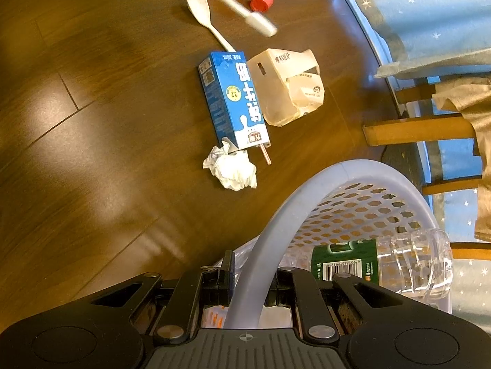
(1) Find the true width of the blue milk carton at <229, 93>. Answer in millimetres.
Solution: It measures about 58 mm.
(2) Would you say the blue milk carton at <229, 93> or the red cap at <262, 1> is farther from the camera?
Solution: The red cap is further away.
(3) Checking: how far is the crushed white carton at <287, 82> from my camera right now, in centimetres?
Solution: Roughly 29.8 cm from the viewpoint.
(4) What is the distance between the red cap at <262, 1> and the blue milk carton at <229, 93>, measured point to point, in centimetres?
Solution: Best guess: 20.4 cm.
